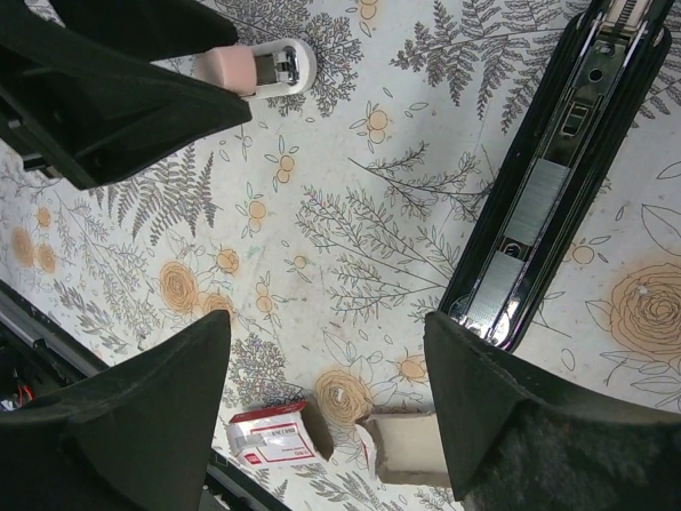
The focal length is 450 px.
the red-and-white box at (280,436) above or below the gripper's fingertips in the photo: below
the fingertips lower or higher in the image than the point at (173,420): higher
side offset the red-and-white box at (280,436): 3.0cm left
